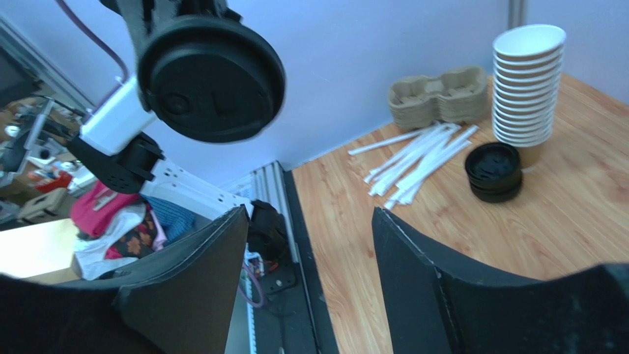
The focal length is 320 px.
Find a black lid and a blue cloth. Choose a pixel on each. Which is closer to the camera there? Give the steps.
Black lid: at (492, 161), depth ≈ 58.6 cm
Blue cloth: at (175, 218), depth ≈ 91.7 cm
Comparison: 58.6 < 91.7
Closer: black lid
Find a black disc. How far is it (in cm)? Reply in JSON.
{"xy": [210, 69], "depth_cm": 17.2}
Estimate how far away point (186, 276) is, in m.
0.078
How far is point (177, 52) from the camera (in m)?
0.165
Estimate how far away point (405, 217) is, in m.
0.663
